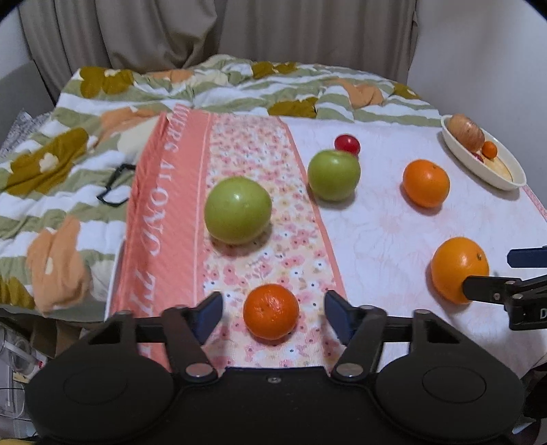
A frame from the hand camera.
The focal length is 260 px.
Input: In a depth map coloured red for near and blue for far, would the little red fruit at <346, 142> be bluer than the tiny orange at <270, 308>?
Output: yes
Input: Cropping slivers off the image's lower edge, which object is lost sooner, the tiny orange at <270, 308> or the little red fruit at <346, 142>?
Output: the tiny orange
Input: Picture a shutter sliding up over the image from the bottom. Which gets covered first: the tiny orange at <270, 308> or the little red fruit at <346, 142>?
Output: the tiny orange
